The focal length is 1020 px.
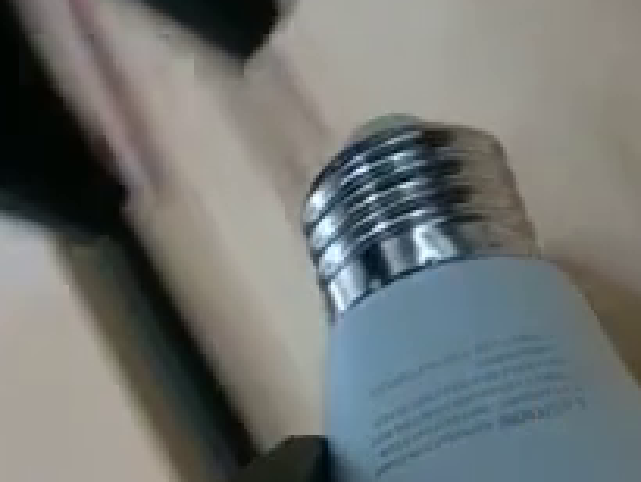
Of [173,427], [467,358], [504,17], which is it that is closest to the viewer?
[467,358]

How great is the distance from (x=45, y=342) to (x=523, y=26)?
0.42 metres

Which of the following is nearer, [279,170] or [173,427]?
[279,170]

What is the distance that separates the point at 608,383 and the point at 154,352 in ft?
1.37

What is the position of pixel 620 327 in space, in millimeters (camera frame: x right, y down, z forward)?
(88, 25, 287)

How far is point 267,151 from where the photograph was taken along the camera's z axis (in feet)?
1.36

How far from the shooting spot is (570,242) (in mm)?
299

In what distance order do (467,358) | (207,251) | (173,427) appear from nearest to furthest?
(467,358), (207,251), (173,427)

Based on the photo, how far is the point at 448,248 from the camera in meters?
0.11

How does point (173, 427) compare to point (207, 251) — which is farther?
point (173, 427)

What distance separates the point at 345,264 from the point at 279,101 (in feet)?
0.95

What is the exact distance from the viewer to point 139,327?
0.56 m

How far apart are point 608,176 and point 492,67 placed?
0.05 metres

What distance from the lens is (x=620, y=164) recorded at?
0.28 m

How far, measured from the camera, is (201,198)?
462mm

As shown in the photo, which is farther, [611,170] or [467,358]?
[611,170]

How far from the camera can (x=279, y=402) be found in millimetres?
449

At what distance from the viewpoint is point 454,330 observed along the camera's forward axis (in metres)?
0.10

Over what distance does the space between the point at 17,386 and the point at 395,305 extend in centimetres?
62.0

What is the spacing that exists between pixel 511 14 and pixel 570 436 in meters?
0.23

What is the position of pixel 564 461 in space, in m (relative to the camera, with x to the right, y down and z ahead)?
(0.022, 0.020, 0.088)

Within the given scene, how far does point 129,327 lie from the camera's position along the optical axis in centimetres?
56.0

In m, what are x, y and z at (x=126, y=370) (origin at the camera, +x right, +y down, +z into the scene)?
(-0.101, 0.070, 0.557)
